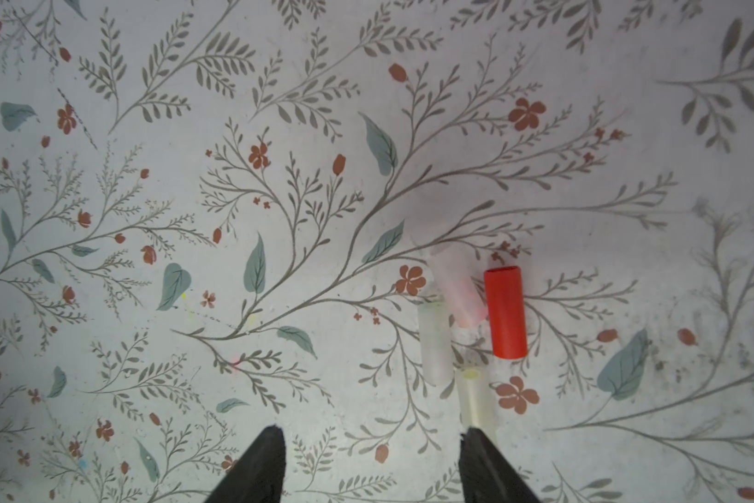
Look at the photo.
> Suppose the gripper picks items starting from the bottom of the frame and working up. Which of the red cap near column 505, row 312 or the yellowish cap near column 474, row 398 does it pick second? Format: JSON
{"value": "the red cap"}
> When the gripper slides sideways to push the yellowish cap near column 474, row 398, which side of the gripper trails, left or right, from the camera's view? Format: JSON
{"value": "left"}
